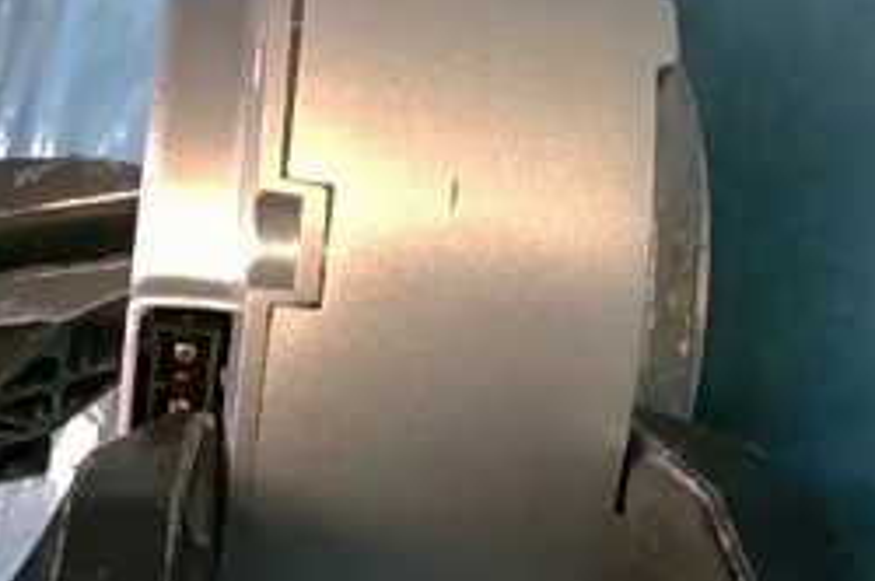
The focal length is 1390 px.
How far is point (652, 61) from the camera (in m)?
0.097
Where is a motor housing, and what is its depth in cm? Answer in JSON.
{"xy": [421, 306], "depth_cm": 9.1}
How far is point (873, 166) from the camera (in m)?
0.118
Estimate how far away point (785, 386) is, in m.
0.121
